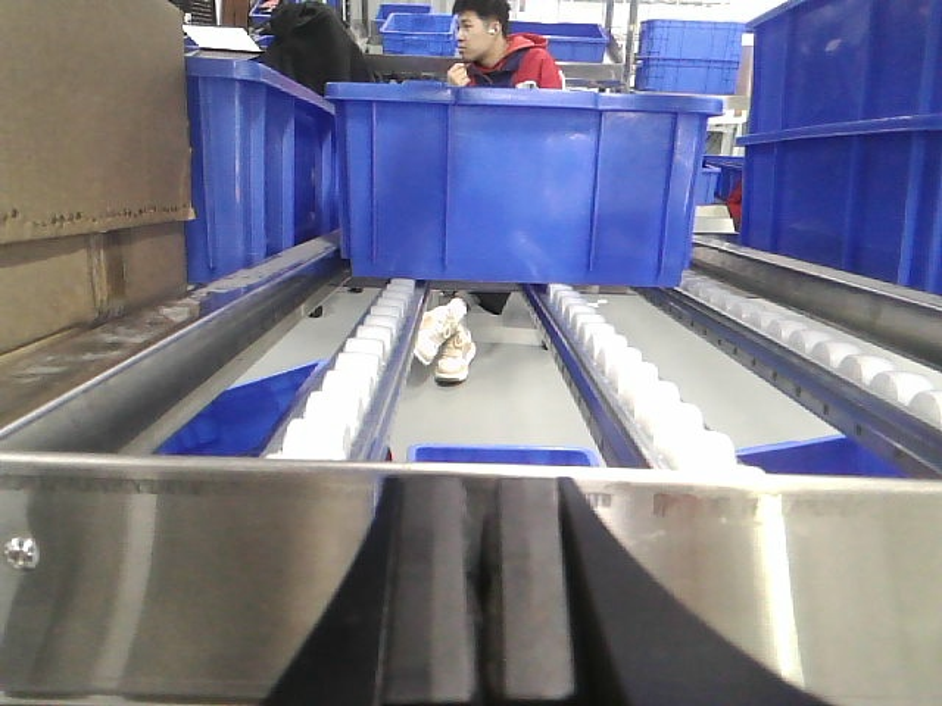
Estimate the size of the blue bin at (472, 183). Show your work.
Physical size ≈ 32.1 cm
Opposite edges: (341, 177), (692, 193)
Size in the image = √((692 − 341)² + (193 − 177)²) = 351 px
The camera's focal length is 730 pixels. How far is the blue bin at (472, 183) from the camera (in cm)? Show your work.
Depth = focal length × physical size / size in the image = 730 × 32.1 / 351 = 66.8 cm
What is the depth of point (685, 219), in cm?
68.0
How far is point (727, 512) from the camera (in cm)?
19.7
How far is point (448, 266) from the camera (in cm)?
68.3
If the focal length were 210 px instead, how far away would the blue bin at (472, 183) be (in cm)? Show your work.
Depth = focal length × physical size / size in the image = 210 × 32.1 / 351 = 19.2 cm
